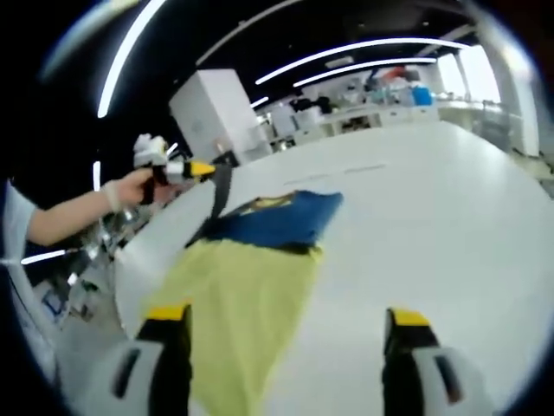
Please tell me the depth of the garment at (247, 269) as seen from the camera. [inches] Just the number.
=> 10.7
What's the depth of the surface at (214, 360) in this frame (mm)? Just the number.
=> 151
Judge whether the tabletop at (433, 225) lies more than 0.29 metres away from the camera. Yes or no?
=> No.
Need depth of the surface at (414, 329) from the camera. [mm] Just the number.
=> 63
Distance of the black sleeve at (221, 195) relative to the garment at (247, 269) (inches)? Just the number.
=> 6.3
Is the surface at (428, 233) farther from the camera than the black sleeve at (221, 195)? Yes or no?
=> No.
